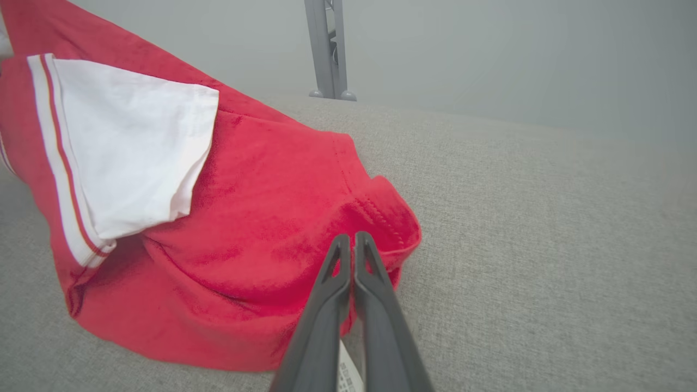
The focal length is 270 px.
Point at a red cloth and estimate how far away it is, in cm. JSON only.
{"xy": [194, 294], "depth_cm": 14.8}
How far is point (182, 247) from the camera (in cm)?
16.2
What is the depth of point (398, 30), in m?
0.48
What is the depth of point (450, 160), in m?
0.23
